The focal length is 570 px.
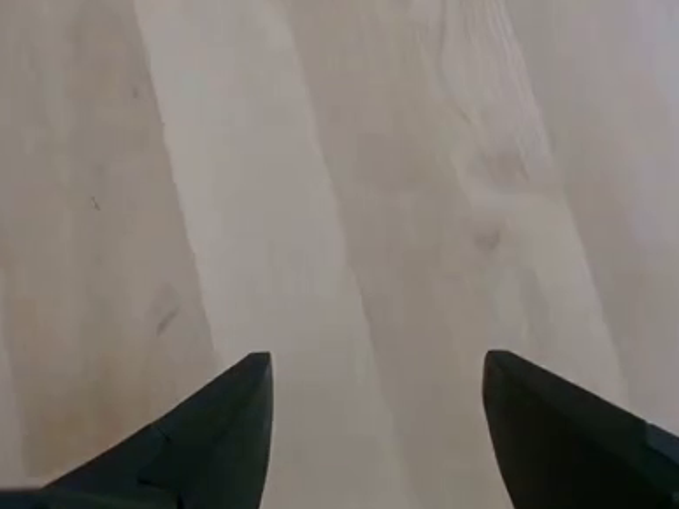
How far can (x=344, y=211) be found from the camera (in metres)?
0.167

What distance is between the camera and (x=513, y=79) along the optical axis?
0.684 ft

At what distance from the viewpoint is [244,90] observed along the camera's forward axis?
16.3 cm

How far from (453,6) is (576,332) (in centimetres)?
12.1

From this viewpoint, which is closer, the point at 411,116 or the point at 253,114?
the point at 253,114

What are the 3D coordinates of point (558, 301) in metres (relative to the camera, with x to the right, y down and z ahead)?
(0.073, 0.016, 0.192)

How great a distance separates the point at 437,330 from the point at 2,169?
123mm

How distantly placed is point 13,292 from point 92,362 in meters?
0.024

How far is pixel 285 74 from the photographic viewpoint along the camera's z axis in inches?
6.68

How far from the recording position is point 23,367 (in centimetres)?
12.3

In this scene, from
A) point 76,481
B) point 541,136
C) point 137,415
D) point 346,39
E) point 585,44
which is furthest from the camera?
point 585,44

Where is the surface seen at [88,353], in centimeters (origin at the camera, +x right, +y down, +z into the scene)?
(-5.8, 2.3, 12.9)

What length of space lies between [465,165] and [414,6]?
0.190 ft

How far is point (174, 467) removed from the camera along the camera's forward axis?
0.203 ft

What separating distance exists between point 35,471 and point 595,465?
4.39 inches

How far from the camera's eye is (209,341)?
0.464 feet

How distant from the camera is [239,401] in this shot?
0.081 meters

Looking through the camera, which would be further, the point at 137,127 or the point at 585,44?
the point at 585,44

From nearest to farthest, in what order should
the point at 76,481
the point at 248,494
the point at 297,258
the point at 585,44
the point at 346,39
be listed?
the point at 76,481 → the point at 248,494 → the point at 297,258 → the point at 346,39 → the point at 585,44

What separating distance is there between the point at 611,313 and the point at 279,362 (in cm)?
12.3

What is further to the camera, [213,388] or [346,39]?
[346,39]

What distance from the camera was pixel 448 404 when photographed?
0.166 metres

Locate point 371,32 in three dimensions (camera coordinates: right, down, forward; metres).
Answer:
(0.010, -0.071, 0.187)
